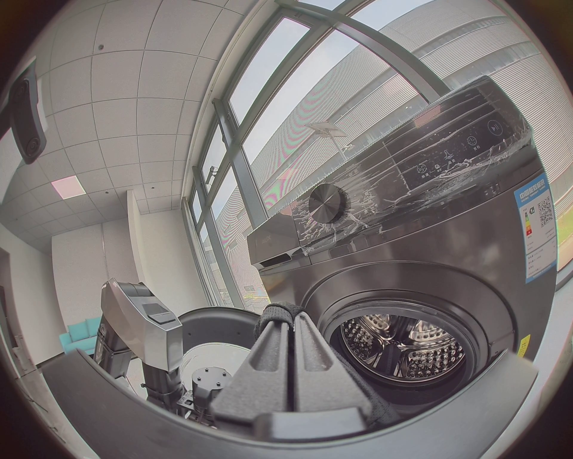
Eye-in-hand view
I'd like the distance from the camera to the point at (344, 175).
0.21 m
Give me the range from the camera to the point at (146, 259).
2.66 m
is the camera less than 0.5 m away from the point at (285, 145)
True or false?
False
Where along the depth axis is the point at (210, 114), counting from the camera?
1.78 m
